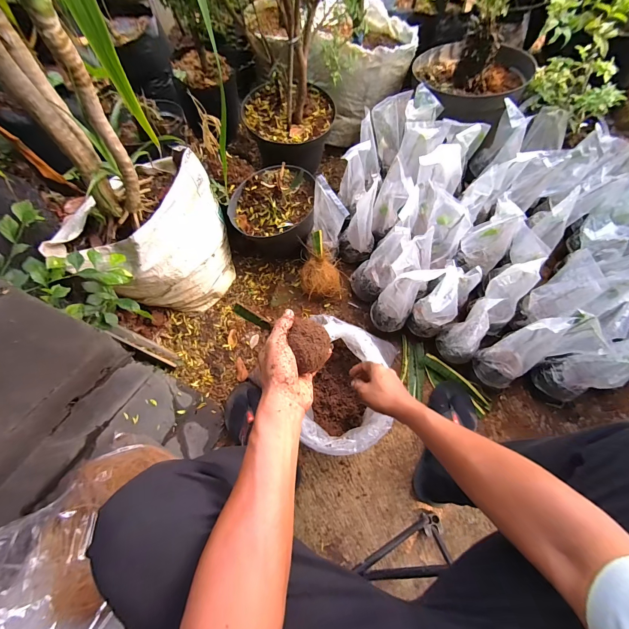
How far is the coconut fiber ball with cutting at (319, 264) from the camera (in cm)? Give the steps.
Edges: (314, 231), (330, 298)
True size ≈ 17.1 cm
Apparent size = sqrt((330 - 314)^2 + (298 - 231)^2) = 69 px
Focal length ≈ 310 px
Distance from the camera = focal length * true size / apparent size = 310 * 17.1 / 69 = 76.8 cm
